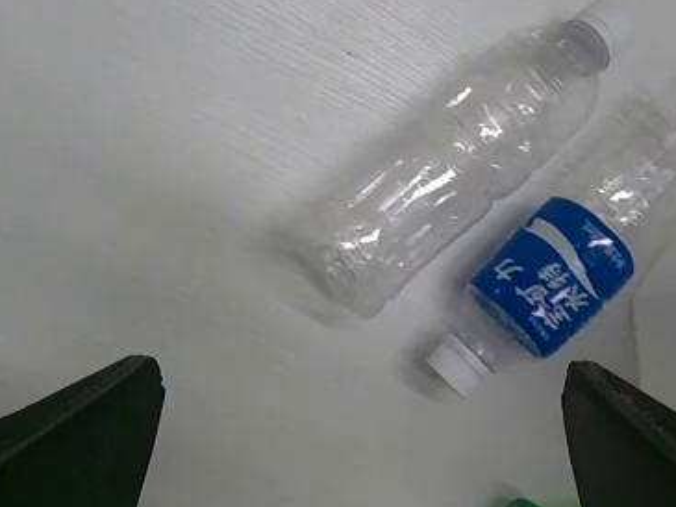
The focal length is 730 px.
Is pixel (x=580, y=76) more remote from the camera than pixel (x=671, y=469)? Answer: yes
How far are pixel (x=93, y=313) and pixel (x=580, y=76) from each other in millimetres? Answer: The real-world distance between pixel (x=93, y=313) and pixel (x=580, y=76) is approximately 299mm.
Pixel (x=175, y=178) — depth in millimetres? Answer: The camera's distance to pixel (x=175, y=178) comes out to 385mm.
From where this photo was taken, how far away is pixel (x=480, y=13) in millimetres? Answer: The range from the camera to pixel (x=480, y=13) is 403mm.
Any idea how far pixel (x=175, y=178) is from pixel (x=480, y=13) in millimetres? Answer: A straight line from pixel (x=175, y=178) to pixel (x=480, y=13) would be 188mm long.
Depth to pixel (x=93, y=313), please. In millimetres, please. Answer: Pixel (x=93, y=313) sits 384mm from the camera.
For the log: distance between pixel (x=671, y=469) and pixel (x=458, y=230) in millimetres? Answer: The vector from pixel (x=671, y=469) to pixel (x=458, y=230) has a length of 326mm.
